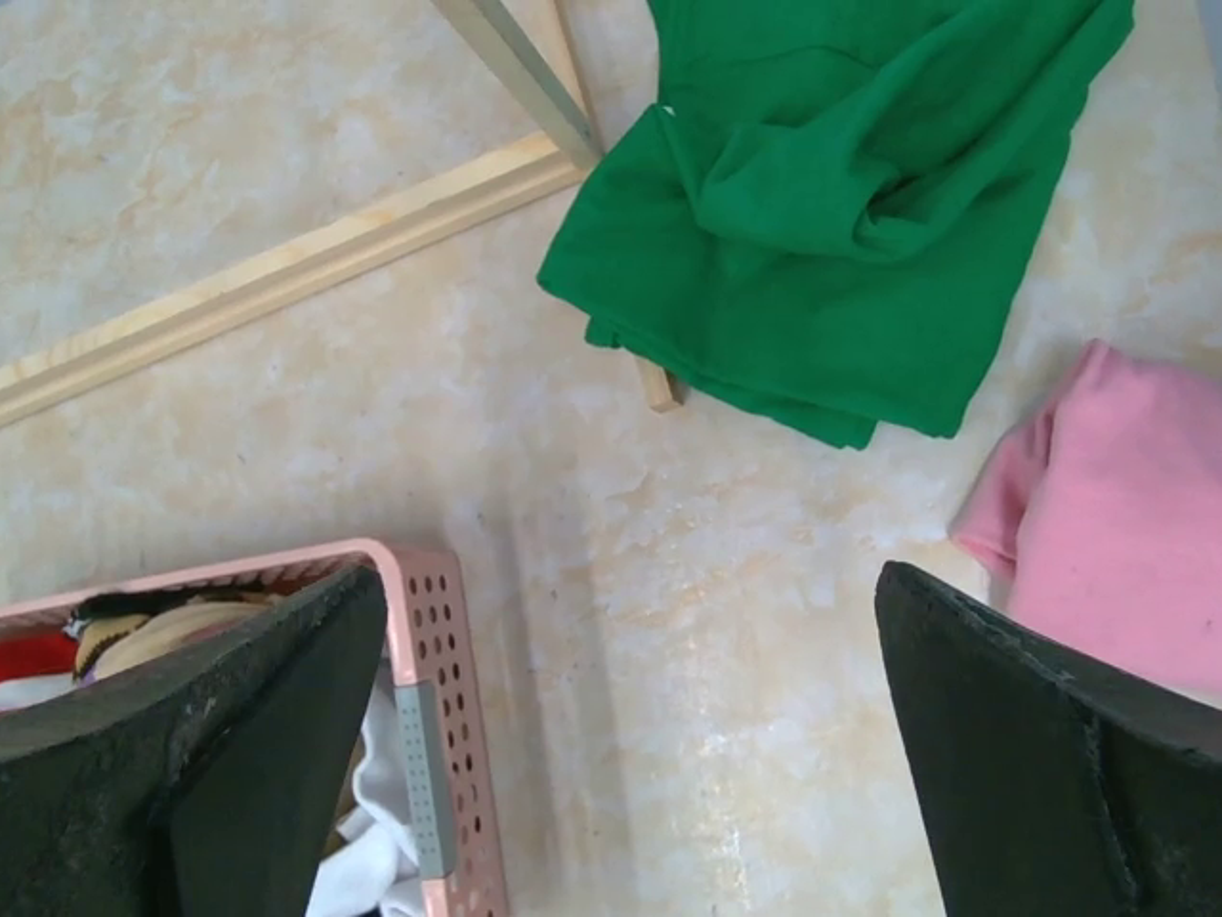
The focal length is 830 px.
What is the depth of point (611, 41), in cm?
43.5
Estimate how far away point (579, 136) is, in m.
0.377
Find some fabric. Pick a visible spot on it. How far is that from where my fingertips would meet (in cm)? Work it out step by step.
Where the fingertips would meet: at (629, 578), depth ≈ 14.9 cm
Fabric: at (795, 247), depth ≈ 31.8 cm
Forward = object depth - fingertip depth = 31.8 - 14.9 = 16.9 cm
Right of the fingertips ≈ 5.9 cm
Down from the fingertips ≈ -10.4 cm
Total distance = √(forward² + right² + down²) = √(16.9² + 5.9² + (-10.4)²) = 20.7 cm
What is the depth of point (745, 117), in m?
0.392
